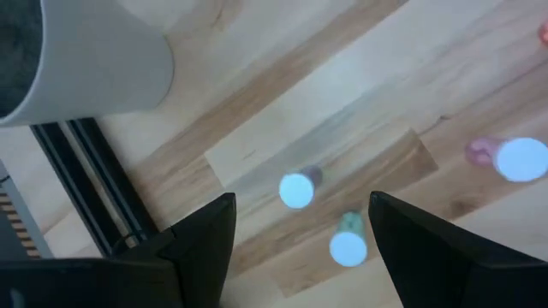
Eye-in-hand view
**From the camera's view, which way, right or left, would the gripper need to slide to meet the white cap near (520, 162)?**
right

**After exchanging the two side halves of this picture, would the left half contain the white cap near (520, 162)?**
yes

